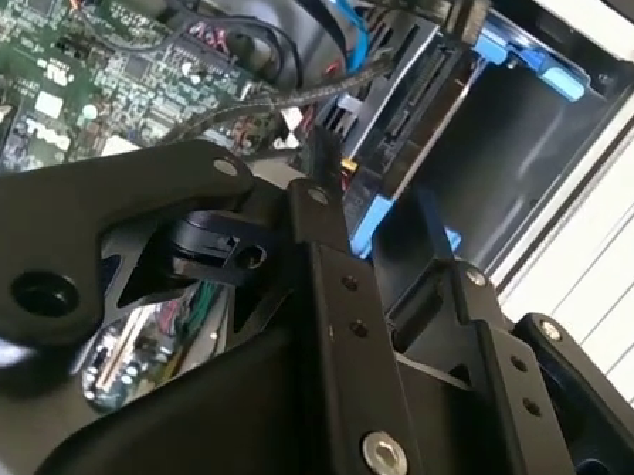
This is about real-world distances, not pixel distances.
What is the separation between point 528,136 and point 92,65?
0.787 feet

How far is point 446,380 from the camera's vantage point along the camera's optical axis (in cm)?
9.4

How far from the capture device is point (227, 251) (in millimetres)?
109

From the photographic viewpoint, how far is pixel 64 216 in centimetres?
8.1

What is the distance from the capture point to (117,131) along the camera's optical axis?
0.34 metres

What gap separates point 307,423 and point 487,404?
0.103 feet

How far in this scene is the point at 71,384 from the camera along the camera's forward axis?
71 mm

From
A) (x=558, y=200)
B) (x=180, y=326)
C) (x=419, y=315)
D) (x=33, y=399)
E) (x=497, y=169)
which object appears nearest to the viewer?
(x=33, y=399)

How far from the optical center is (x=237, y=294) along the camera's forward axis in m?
0.11

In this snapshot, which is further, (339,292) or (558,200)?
(558,200)

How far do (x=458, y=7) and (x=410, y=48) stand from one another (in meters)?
0.04

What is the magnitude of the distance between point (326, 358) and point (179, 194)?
4.0cm

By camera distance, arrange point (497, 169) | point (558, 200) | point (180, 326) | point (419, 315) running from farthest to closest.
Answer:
point (180, 326), point (497, 169), point (558, 200), point (419, 315)

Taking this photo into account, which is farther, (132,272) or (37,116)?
(37,116)

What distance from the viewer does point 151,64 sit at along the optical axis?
31.9 centimetres

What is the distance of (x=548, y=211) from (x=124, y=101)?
0.802 ft

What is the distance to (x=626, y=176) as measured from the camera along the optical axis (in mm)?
370

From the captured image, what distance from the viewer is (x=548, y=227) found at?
0.20 meters

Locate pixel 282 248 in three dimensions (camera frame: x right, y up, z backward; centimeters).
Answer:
(-0.6, -0.2, -10.6)

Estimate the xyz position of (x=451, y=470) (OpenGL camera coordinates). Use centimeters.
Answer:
(1.9, -3.2, -7.8)

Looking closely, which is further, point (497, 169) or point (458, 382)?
point (497, 169)

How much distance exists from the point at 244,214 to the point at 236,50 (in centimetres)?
23.5

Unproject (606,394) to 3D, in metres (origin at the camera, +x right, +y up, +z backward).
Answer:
(0.054, -0.029, -0.102)
